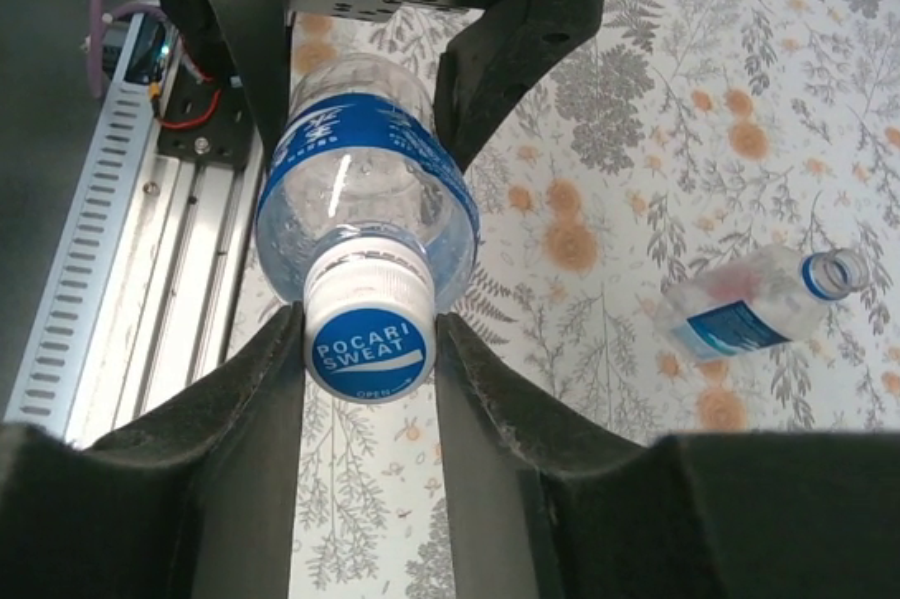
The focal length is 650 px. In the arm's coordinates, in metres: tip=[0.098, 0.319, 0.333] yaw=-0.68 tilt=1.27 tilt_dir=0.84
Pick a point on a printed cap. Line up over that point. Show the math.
Printed cap: at (370, 344)
Going straight down, the gripper lands at: (372, 325)
Gap right in the image ~ -0.003 m
Gap up in the image ~ -0.008 m
Image right, in the arm's axes = (cos(yaw), sin(yaw)) = (cos(-0.68), sin(-0.68)) = (0.778, -0.629)
Image up, in the arm's axes = (-sin(yaw), cos(yaw)) = (0.629, 0.778)
Move = gap right * image right + gap up * image up = -0.003 * (0.778, -0.629) + (-0.008) * (0.629, 0.778) = (-0.007, -0.004) m
New position = tip + move = (0.098, 0.319) + (-0.007, -0.004) = (0.091, 0.315) m
Distance to move = sqrt((-0.007)**2 + (-0.004)**2) = 0.008 m
Lined up before moving (within 0.02 m)? 0.008 < 0.02, so yes
